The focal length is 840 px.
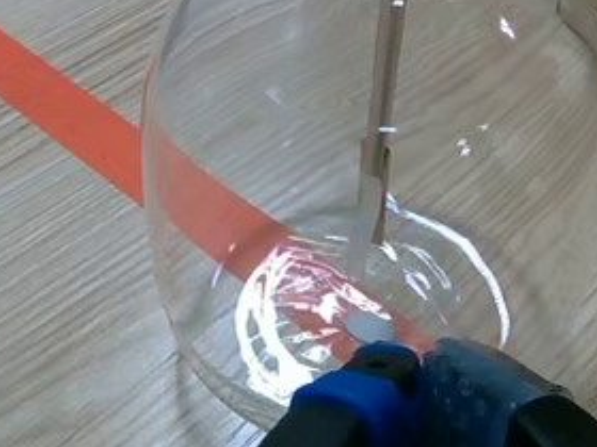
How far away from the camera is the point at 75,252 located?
224 millimetres

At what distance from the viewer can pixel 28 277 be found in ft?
0.720

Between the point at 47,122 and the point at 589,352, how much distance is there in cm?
16.8

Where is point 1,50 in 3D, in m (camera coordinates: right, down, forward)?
(-0.093, -0.054, 0.281)

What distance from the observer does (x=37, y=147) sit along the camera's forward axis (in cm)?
25.1

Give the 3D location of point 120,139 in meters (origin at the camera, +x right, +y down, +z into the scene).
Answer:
(-0.051, -0.024, 0.254)

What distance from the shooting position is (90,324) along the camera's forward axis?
20.9cm

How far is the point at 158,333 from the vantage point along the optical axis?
0.206m

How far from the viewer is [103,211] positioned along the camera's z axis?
0.234m

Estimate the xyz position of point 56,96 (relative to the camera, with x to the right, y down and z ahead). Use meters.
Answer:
(-0.073, -0.037, 0.266)

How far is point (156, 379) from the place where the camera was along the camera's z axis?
19.8cm

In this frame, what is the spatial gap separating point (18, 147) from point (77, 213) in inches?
1.31

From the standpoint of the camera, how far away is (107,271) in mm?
220

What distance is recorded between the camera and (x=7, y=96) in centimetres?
26.6
